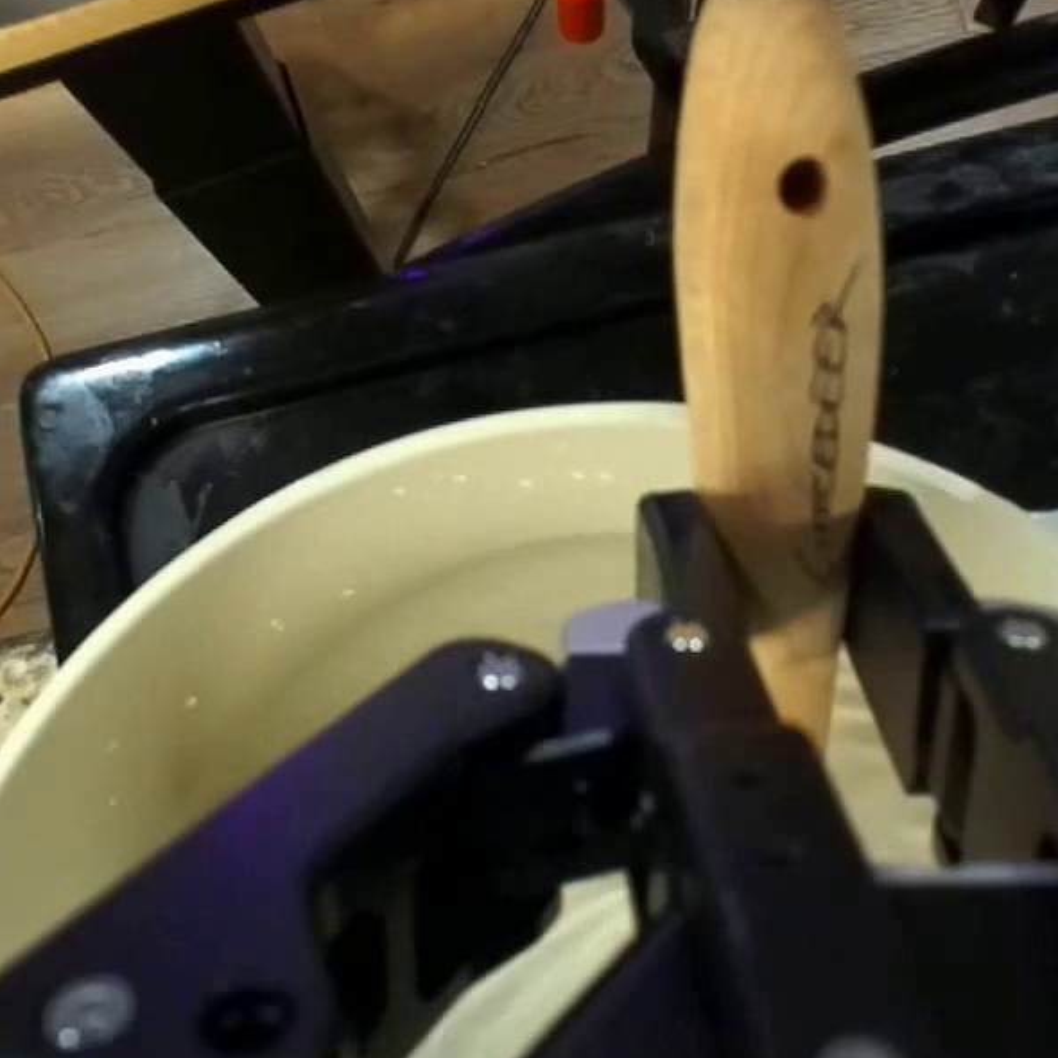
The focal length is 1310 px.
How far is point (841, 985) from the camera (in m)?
0.074
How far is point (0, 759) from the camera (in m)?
0.213
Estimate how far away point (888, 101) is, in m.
0.432
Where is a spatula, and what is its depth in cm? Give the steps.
Position in the image: (779, 280)
Edge pixels: (680, 355), (883, 355)
Size in the image = 883 - 680 = 203 px
Physical size ≈ 2.4 cm
Depth = focal length * physical size / size in the image = 1310 * 2.4 / 203 = 15.5 cm
